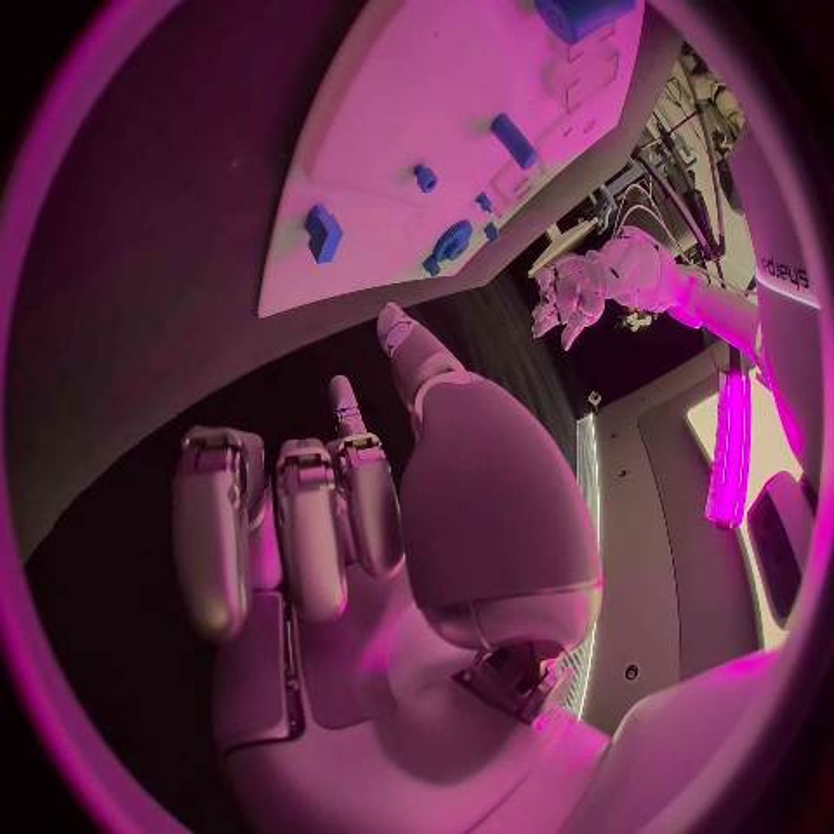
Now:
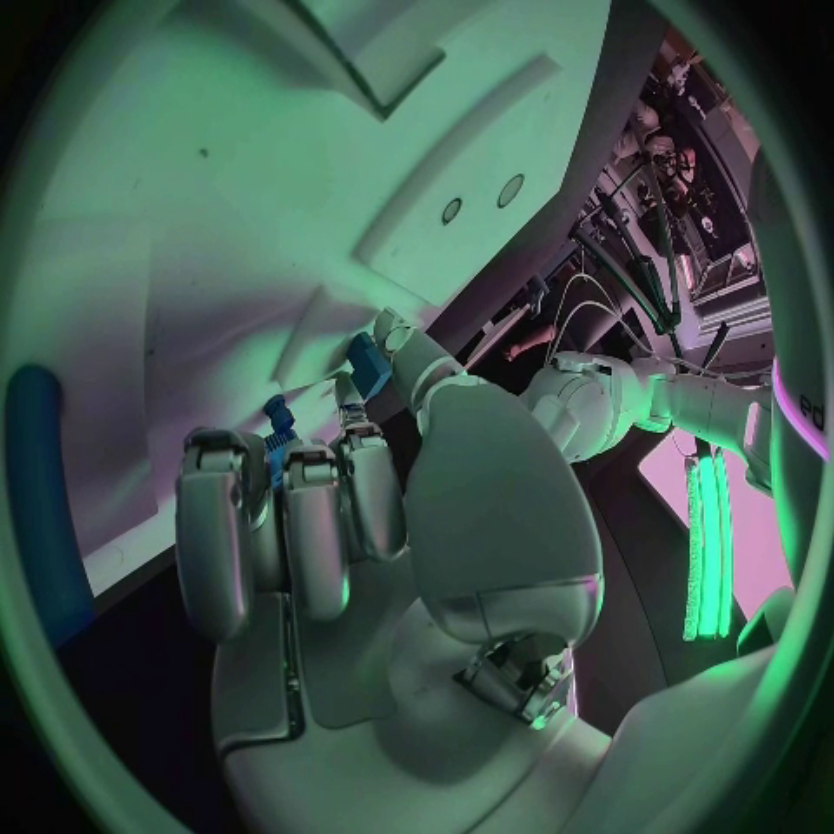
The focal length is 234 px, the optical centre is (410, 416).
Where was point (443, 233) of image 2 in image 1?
[562, 141]
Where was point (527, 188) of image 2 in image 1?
[597, 125]
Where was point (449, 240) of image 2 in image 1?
[562, 144]
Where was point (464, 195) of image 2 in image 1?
[572, 128]
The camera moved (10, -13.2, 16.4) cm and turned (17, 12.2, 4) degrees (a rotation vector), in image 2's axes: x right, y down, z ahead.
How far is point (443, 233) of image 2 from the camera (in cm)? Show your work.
Match in image 1: (562, 141)
Lens distortion: too large to triangulate
Estimated depth ≈ 10.6 cm
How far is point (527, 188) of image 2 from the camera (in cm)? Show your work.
Match in image 1: (597, 125)
Lens distortion: too large to triangulate
Estimated depth ≈ 12.2 cm
